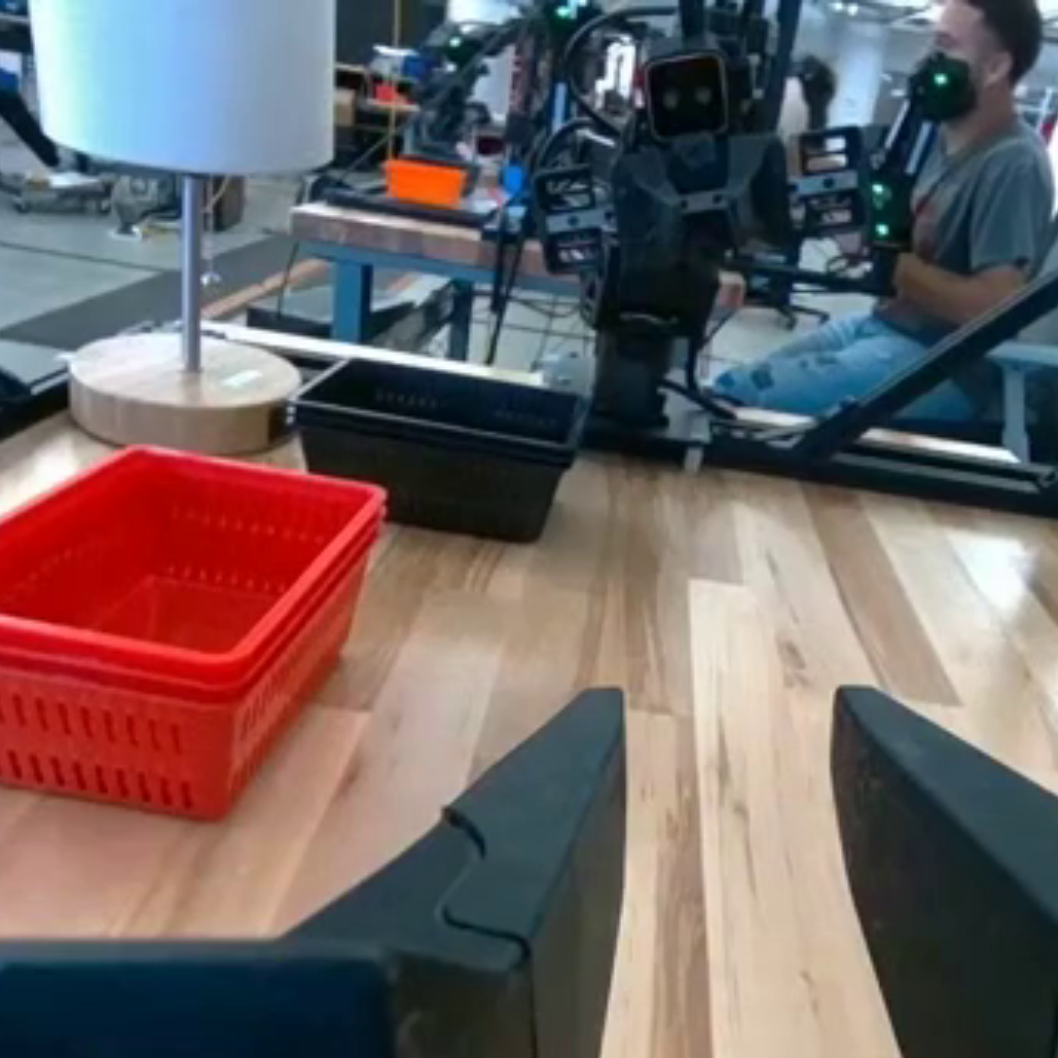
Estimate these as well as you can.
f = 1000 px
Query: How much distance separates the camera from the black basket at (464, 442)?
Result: 53.8 centimetres
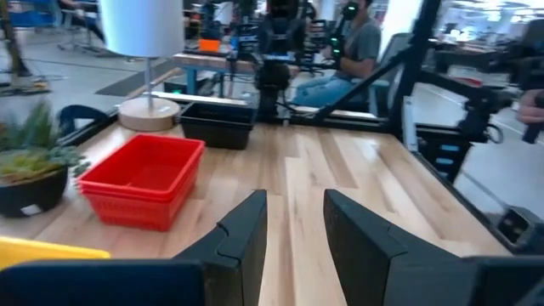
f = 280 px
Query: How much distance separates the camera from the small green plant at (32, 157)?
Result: 33.7 centimetres
